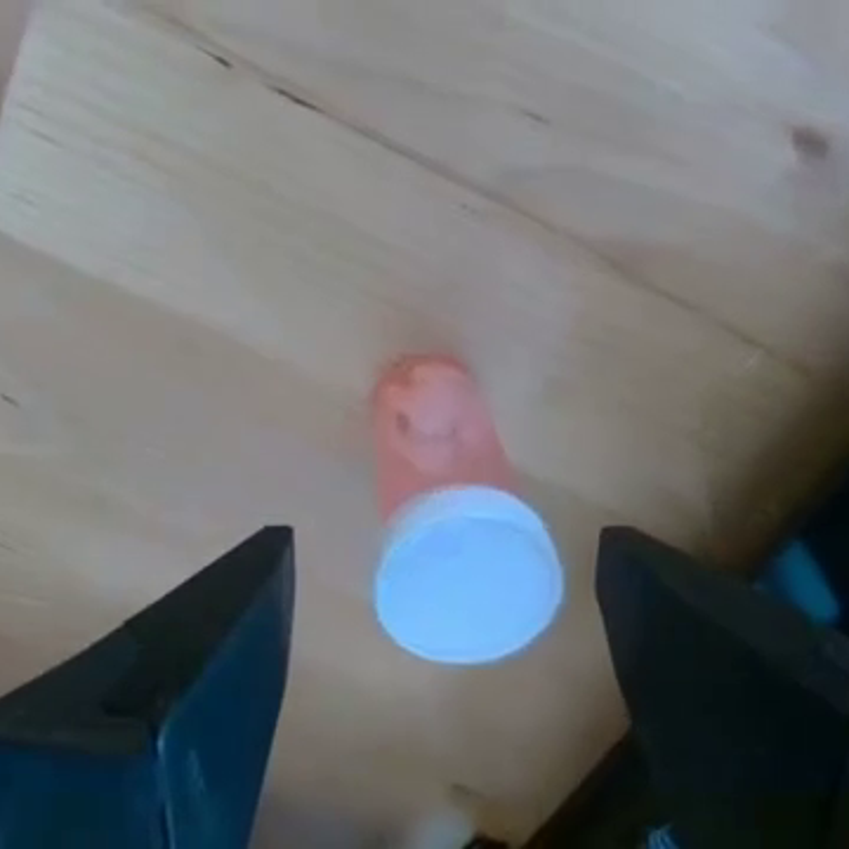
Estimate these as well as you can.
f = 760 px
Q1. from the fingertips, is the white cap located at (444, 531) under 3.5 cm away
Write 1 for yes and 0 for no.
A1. 1

